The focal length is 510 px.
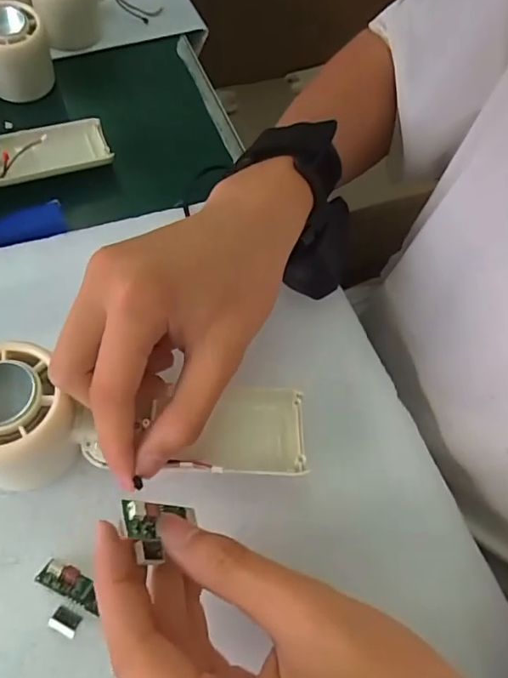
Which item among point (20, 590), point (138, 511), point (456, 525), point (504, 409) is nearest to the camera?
point (138, 511)

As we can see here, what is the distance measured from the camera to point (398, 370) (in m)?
0.338

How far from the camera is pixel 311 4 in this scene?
0.700 metres

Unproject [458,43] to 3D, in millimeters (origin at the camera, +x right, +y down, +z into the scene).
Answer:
(101, -147, 252)

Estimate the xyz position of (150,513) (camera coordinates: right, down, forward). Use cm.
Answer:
(-4.1, 6.7, 20.1)

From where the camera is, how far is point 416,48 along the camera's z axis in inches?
11.01

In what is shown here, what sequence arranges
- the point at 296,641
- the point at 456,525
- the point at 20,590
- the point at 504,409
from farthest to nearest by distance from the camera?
the point at 456,525 > the point at 504,409 > the point at 20,590 > the point at 296,641

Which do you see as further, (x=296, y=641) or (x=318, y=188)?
(x=318, y=188)

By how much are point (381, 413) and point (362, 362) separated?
0.097ft

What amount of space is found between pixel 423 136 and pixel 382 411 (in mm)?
158

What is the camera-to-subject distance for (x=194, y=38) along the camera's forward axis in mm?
472

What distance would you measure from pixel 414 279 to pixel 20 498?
24.3 centimetres

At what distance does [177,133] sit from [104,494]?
0.318m

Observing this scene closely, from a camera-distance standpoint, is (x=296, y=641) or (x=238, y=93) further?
(x=238, y=93)

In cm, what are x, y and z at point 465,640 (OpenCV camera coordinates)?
(9.5, 13.5, 25.2)

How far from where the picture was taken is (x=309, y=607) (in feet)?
0.576

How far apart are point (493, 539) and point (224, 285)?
20.7cm

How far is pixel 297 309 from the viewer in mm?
306

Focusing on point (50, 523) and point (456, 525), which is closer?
point (50, 523)

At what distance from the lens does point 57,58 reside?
0.421 metres

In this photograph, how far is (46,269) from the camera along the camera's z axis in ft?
1.003

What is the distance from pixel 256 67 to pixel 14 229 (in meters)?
0.602

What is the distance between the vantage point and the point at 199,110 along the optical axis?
17.44 inches
